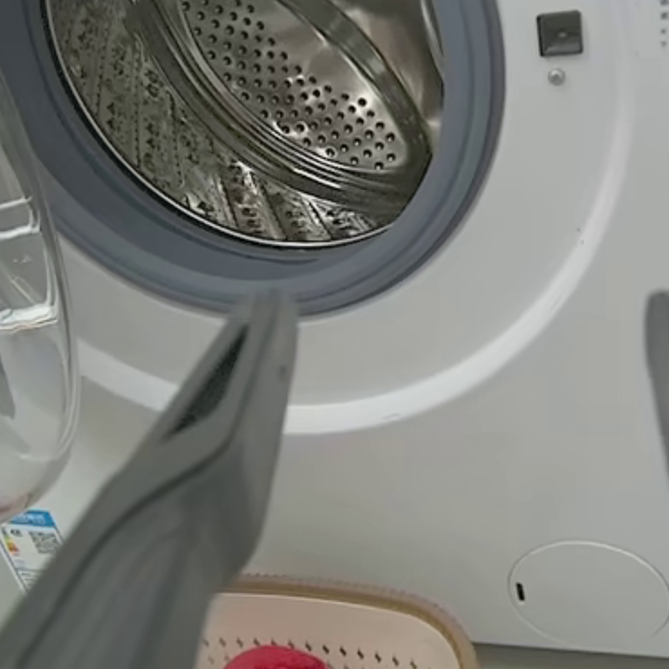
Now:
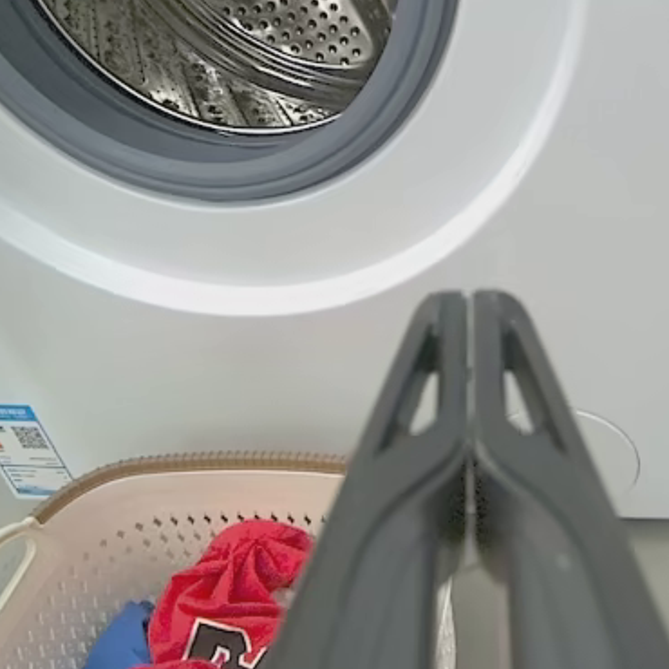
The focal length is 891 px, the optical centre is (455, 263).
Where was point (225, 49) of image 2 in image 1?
[261, 151]
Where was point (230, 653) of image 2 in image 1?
out of view
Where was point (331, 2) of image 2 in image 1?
[368, 108]
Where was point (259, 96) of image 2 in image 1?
[293, 199]
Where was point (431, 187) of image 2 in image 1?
[464, 313]
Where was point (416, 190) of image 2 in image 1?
[450, 316]
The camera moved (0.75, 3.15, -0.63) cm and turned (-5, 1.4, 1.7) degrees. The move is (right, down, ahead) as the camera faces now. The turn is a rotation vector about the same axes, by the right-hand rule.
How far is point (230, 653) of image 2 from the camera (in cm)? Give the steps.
In image 1: out of view, so can't triangulate
Depth by eye ≈ 57.3 cm
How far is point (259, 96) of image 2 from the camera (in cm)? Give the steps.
In image 1: (293, 199)
Lens distortion: small
With the camera's turn undone = (293, 199) rotated by (5, -1.4, -1.7) degrees = (266, 125)
Shift in y = 125 − 96 = 29 px
Pixels from centre = 125 − 263 = -138 px
Depth = (focal length × move down − pixels from centre × move ahead) ÷ shift = (891 × 3.15 − (-138) × (-0.63)) ÷ 29 = (2806.65 − 86.94) ÷ 29 = 2719.71 ÷ 29 = 93.8 cm
